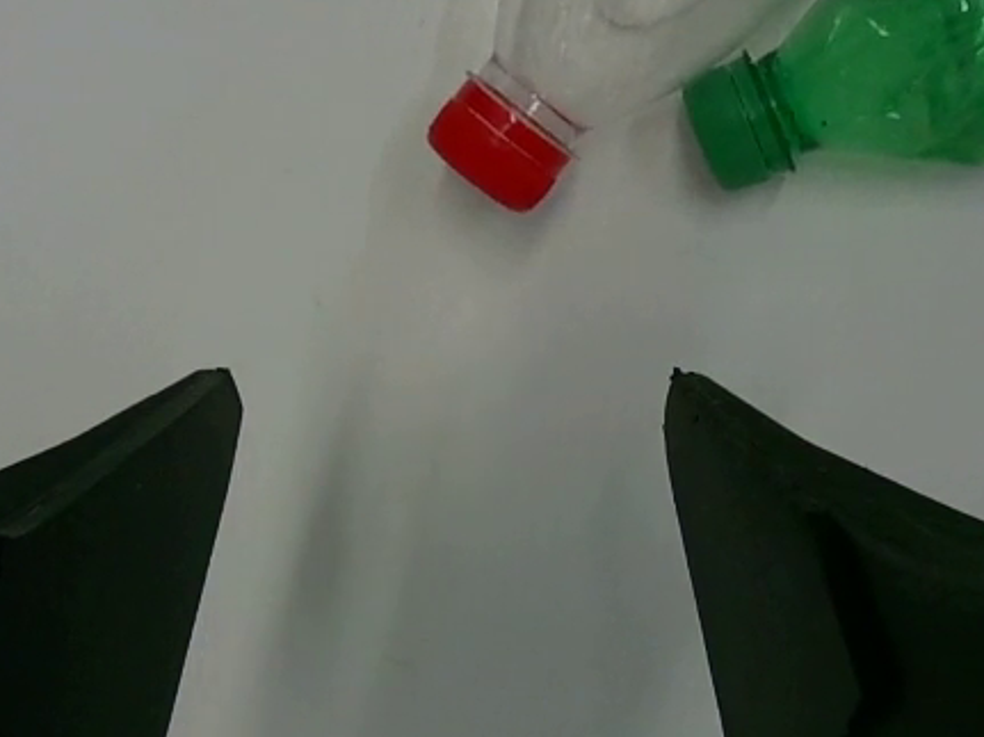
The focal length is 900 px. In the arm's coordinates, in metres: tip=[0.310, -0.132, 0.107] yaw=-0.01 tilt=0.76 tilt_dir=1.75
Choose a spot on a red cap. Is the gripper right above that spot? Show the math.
Red cap: pixel (498, 147)
Going straight down, the gripper lands at: (520, 306)
Gap right in the picture ~ 0.001 m
Gap up in the picture ~ 0.043 m
Picture right, in the arm's axes = (cos(yaw), sin(yaw)) = (cos(-0.01), sin(-0.01)) = (1.000, -0.010)
Picture up, in the arm's axes = (-sin(yaw), cos(yaw)) = (0.010, 1.000)
Move = gap right * picture right + gap up * picture up = 0.001 * (1.000, -0.010) + 0.043 * (0.010, 1.000) = (0.001, 0.043) m
New position = tip + move = (0.310, -0.132) + (0.001, 0.043) = (0.311, -0.089) m
Distance to move = sqrt(0.001**2 + 0.043**2) = 0.043 m
Lined up (within 0.02 m)? 0.043 >= 0.02, so no
